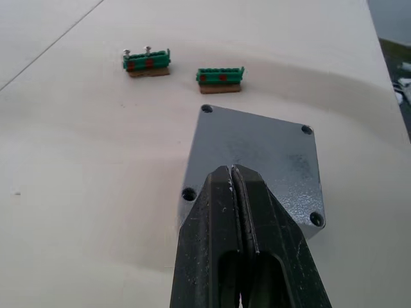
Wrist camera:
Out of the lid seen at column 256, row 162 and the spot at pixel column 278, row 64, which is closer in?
The lid seen at column 256, row 162
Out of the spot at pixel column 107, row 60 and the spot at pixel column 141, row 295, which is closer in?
The spot at pixel column 141, row 295
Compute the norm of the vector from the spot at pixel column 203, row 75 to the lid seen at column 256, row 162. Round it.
13 cm
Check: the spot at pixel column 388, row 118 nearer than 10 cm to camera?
No
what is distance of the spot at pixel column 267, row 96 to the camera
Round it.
25 cm
